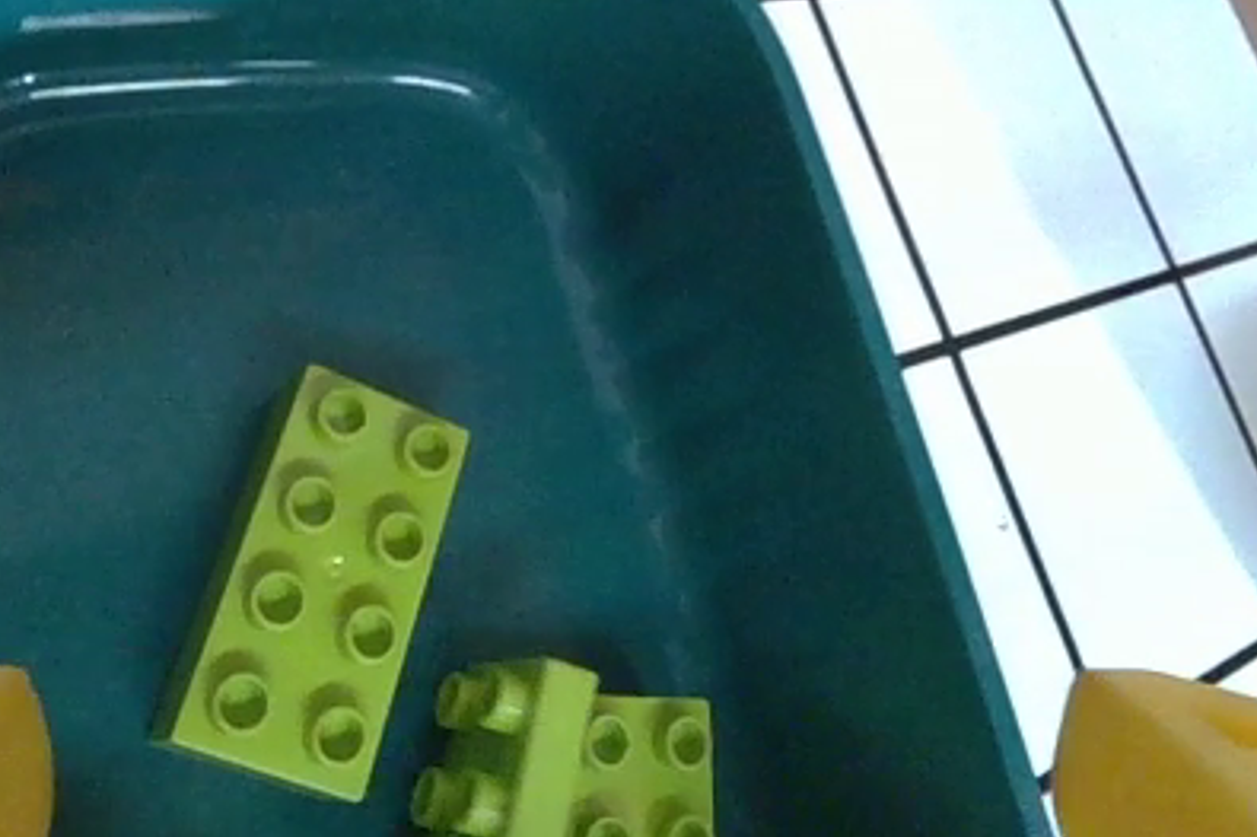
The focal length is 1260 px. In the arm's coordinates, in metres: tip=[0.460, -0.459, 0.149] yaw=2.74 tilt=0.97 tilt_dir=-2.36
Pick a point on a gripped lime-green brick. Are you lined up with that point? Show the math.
Gripped lime-green brick: pixel (284, 679)
Going straight down, the gripper lands at: (147, 774)
Error right in the image ≈ 0.015 m
Error up in the image ≈ 0.013 m
Image right, in the arm's axes = (cos(yaw), sin(yaw)) = (cos(2.74), sin(2.74)) = (-0.920, 0.391)
Image up, in the arm's axes = (-sin(yaw), cos(yaw)) = (-0.391, -0.920)
Move = error right · image right + error up · image up = 0.015 · (-0.920, 0.391) + 0.013 · (-0.391, -0.920) = (-0.019, -0.006) m
Target = tip + move = (0.460, -0.459) + (-0.019, -0.006) = (0.441, -0.465) m
Distance to move = √((-0.019)² + (-0.006)²) = 0.01992 m
Lined up (within 0.02 m)? 0.01992 < 0.02, so yes
